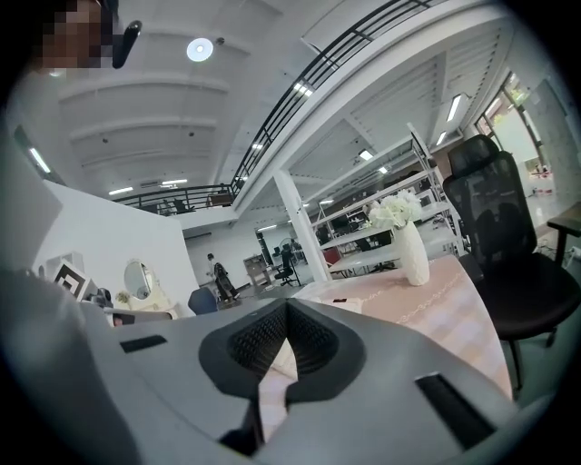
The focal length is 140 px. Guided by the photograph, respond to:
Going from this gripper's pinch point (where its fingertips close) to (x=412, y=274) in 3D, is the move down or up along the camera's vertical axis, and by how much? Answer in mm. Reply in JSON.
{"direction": "down", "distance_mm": 67}

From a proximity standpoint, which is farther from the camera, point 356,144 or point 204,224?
point 204,224

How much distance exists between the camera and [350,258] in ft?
7.476

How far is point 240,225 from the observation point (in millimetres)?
5180

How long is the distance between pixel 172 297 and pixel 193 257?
271.7 centimetres

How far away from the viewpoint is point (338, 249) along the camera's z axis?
8.383 feet

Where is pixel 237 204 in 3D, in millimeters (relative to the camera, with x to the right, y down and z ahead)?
(-1548, -791, 3949)

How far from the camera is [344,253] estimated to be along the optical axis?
2824 millimetres

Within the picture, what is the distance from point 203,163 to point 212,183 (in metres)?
1.142

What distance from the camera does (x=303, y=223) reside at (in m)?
2.315

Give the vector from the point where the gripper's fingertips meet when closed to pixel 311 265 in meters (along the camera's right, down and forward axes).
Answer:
(0.414, 0.556, 2.229)

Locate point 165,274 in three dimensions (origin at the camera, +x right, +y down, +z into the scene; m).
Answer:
(-1.905, 0.679, 1.640)

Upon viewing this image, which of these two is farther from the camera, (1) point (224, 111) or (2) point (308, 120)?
(1) point (224, 111)

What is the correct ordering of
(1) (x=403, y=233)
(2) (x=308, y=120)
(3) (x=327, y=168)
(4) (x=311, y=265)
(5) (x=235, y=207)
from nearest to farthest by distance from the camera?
(1) (x=403, y=233)
(2) (x=308, y=120)
(4) (x=311, y=265)
(3) (x=327, y=168)
(5) (x=235, y=207)

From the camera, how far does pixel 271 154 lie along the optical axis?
231.6cm

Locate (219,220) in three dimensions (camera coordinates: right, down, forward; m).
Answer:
(-2.092, -0.323, 3.858)

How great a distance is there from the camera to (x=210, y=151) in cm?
523.7

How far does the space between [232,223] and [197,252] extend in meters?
1.637

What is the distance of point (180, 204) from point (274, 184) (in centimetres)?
347.1

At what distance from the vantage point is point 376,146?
2767 millimetres

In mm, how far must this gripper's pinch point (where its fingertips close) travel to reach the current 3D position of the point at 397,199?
358

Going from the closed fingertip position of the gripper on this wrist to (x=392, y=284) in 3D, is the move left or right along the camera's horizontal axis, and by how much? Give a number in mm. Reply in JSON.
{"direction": "right", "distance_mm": 344}

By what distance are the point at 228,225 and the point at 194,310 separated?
3.719 metres

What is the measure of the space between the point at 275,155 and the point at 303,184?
5.045ft

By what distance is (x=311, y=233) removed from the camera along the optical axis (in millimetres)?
2333

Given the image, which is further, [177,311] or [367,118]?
[367,118]

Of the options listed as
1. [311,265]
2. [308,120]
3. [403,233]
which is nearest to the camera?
[403,233]
